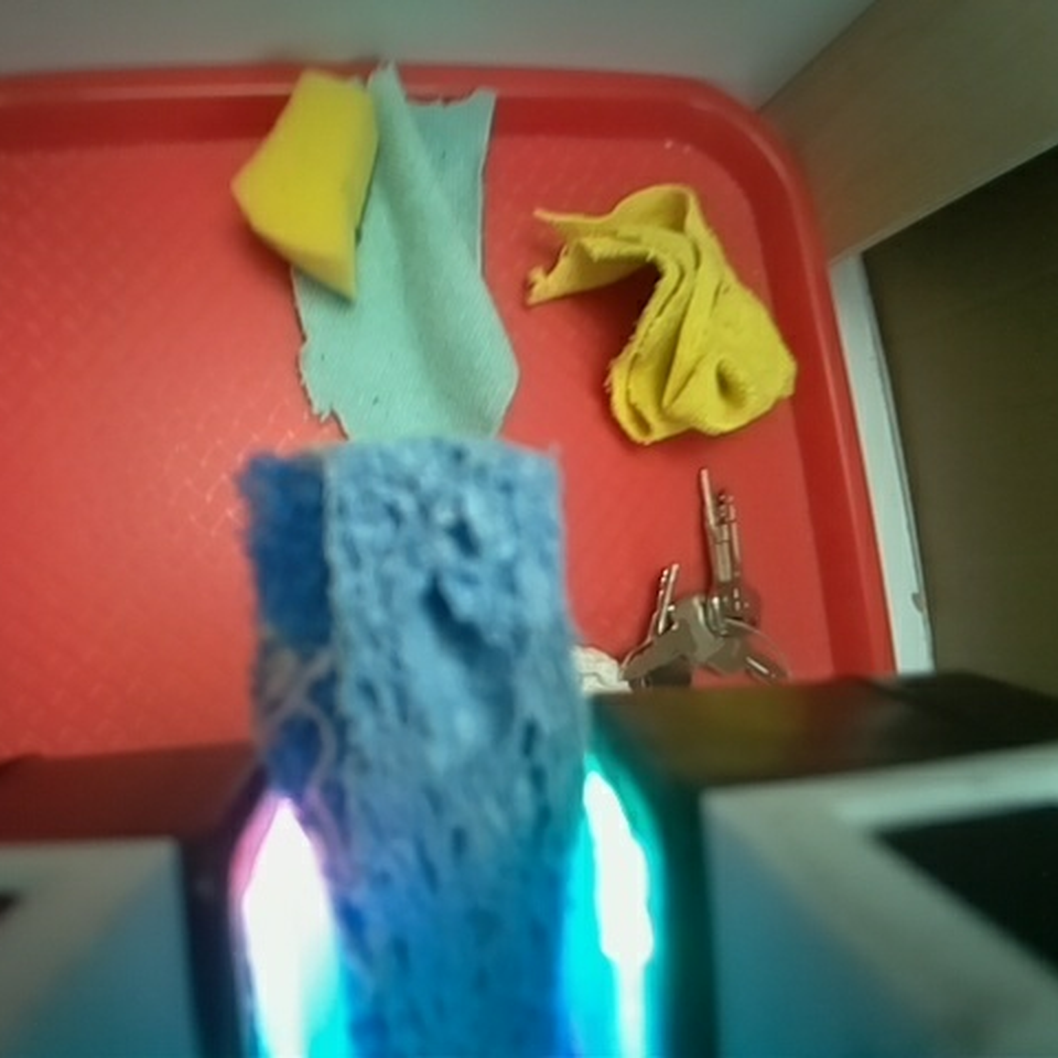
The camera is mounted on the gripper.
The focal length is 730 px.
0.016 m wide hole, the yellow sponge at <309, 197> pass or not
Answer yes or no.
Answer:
no
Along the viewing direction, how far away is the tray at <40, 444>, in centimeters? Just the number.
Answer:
21.8
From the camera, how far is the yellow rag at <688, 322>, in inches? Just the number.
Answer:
9.3
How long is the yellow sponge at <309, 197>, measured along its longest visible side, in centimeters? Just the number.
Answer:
5.7
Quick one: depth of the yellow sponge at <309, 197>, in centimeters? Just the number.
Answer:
21.0
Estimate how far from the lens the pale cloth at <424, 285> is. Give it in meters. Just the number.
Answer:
0.231
